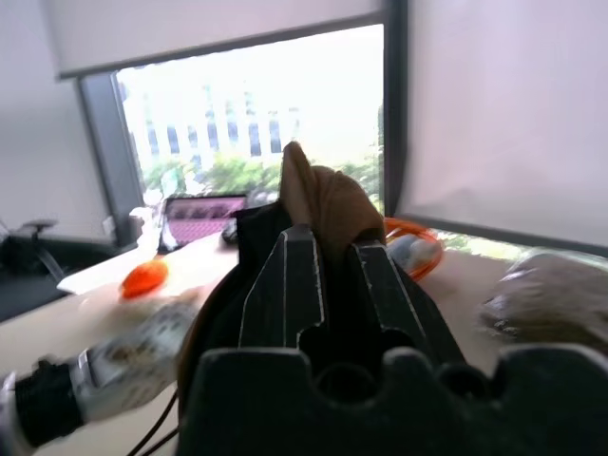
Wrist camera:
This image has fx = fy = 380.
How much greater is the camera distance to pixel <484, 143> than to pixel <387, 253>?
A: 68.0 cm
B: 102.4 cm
A
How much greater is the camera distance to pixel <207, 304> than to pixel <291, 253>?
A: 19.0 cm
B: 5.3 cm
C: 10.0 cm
B
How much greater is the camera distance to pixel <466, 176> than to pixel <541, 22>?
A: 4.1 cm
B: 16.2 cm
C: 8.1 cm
B
